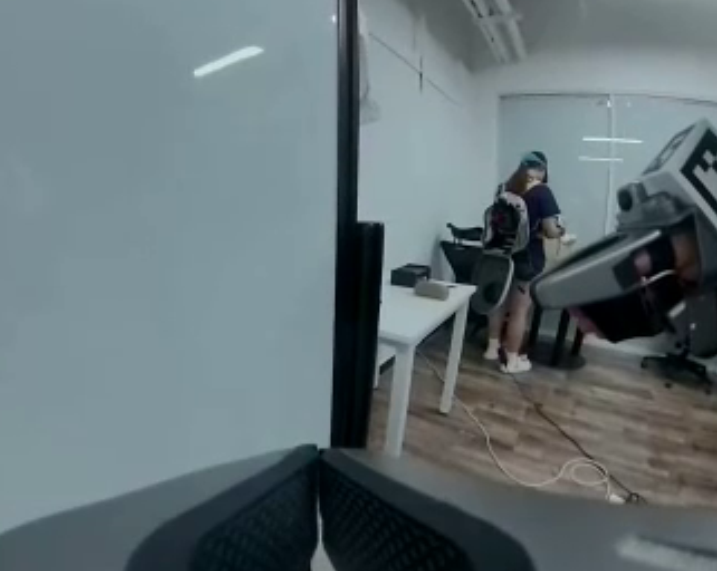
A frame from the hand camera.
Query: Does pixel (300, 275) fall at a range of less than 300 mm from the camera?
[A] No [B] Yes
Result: [B]
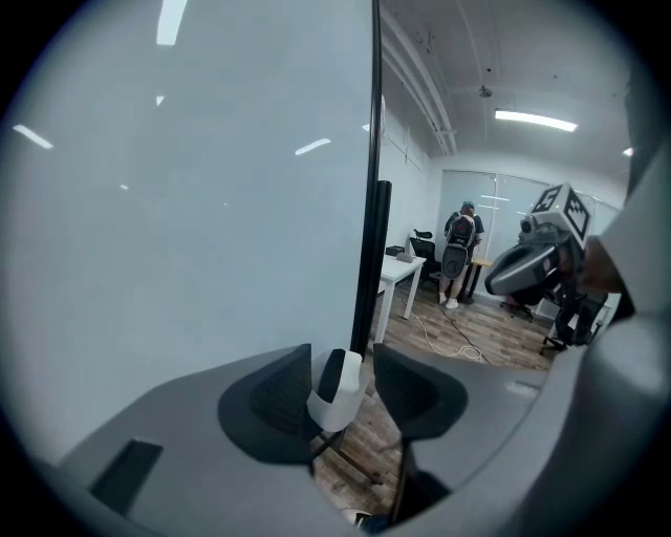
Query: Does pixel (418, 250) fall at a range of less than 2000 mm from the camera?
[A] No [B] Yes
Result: [A]
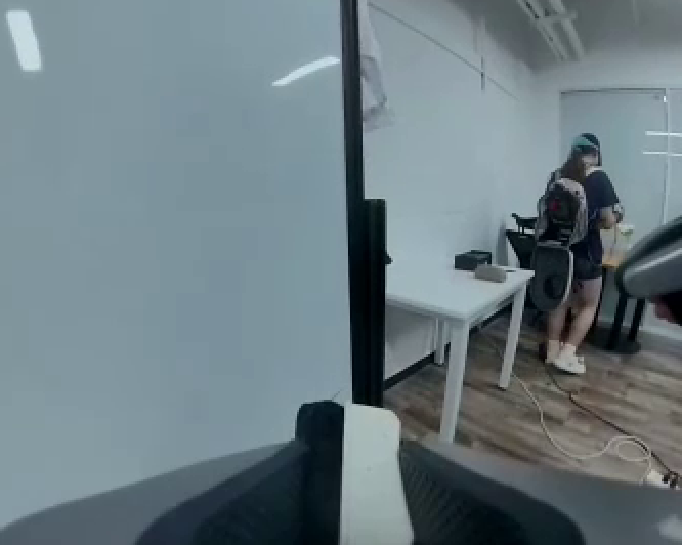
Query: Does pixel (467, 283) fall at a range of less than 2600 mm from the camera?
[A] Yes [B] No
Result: [A]
